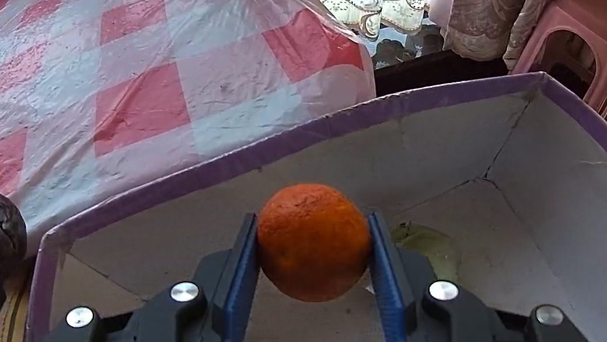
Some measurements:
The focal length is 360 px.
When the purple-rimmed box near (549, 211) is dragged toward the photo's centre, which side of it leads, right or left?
left
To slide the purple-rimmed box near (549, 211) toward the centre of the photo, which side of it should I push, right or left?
right
